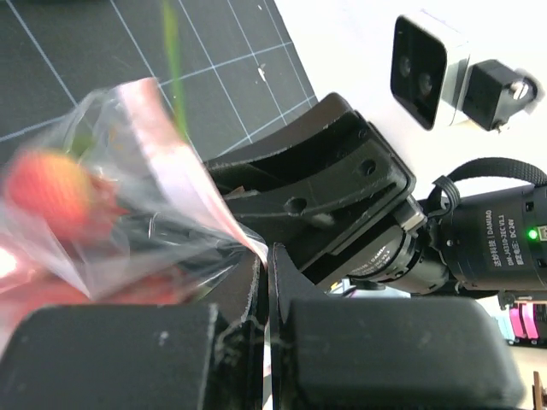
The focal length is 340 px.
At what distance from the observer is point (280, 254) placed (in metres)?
0.12

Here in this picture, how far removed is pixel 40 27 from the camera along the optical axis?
309 millimetres

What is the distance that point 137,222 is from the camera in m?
0.15

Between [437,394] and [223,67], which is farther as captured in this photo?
[223,67]

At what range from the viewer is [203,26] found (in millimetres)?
470

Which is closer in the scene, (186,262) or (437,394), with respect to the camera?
(437,394)

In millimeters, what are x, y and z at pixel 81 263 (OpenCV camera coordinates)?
(-84, 25, 145)

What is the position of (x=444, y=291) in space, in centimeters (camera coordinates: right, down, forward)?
(11.6, 5.8, 22.7)

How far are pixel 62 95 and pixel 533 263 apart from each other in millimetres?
386

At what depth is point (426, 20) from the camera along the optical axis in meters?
0.15

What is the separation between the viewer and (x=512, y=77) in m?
0.13

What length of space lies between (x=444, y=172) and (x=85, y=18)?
0.66m

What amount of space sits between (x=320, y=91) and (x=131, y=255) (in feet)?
2.02

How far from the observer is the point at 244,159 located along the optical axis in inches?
6.41

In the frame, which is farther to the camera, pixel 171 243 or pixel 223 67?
pixel 223 67

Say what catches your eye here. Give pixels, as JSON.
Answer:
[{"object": "pinkish zipper", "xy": [175, 149]}]

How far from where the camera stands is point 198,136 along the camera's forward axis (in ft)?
1.41

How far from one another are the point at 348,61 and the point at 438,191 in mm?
539
